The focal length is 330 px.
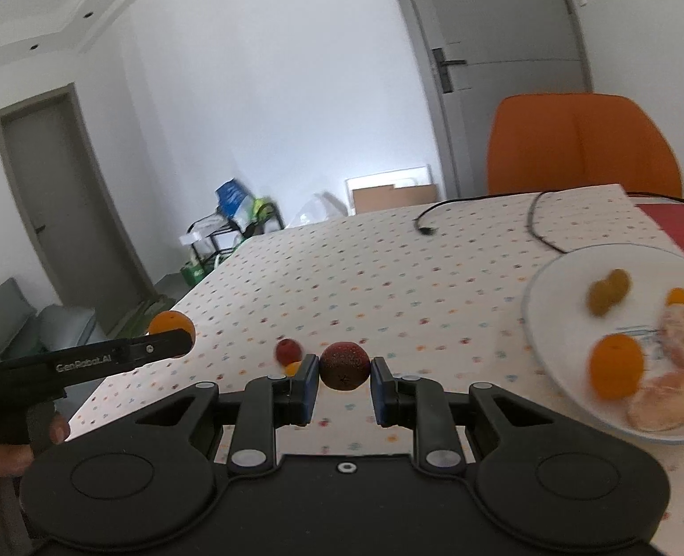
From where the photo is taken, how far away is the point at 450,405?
85mm

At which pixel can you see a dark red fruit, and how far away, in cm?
(344, 366), 13.1 cm

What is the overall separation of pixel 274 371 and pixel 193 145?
83.42 inches

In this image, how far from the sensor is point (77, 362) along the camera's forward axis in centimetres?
12.0

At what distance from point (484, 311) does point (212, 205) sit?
2.199 metres

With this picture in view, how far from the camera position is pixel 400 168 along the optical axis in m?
1.668

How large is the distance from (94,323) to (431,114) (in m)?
1.928

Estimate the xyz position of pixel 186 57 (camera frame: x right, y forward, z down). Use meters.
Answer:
(-0.984, 1.593, -1.399)

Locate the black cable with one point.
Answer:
[531, 218]

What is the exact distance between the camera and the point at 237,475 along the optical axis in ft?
0.167

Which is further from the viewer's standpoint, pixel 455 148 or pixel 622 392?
pixel 455 148

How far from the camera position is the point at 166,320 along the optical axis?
0.688 feet

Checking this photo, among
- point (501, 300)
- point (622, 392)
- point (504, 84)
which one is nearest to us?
point (622, 392)

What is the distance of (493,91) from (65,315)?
7.982ft

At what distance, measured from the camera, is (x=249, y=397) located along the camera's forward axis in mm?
82

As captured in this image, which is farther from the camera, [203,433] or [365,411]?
[365,411]

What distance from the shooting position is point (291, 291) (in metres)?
0.407

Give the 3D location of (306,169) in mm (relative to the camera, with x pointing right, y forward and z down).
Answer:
(-206, 1823, -621)

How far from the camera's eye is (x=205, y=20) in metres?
1.439

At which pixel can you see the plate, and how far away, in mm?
[555, 283], 227 mm
